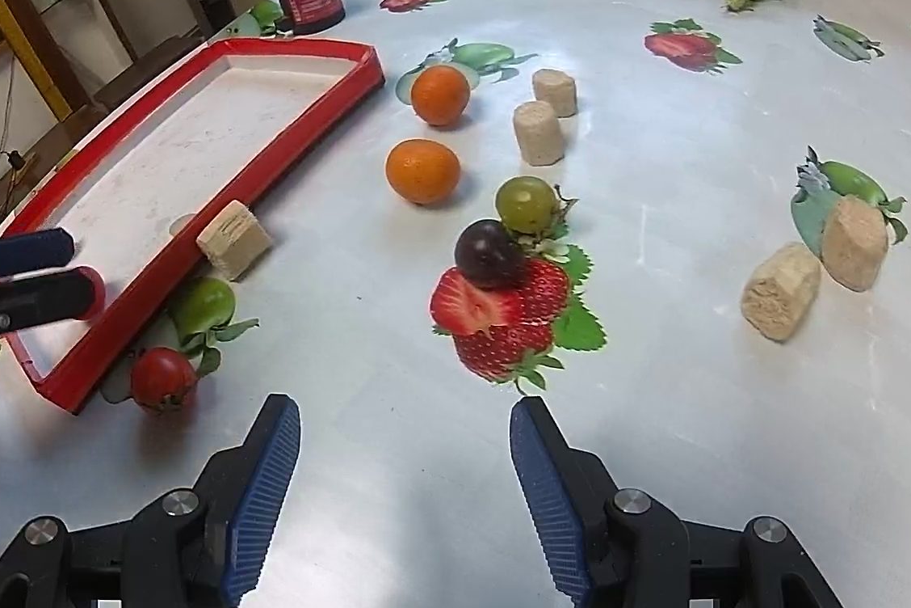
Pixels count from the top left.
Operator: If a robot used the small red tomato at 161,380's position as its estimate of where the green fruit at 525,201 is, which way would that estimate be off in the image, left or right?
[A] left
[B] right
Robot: A
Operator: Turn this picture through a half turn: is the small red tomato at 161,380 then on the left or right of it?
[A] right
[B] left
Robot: A
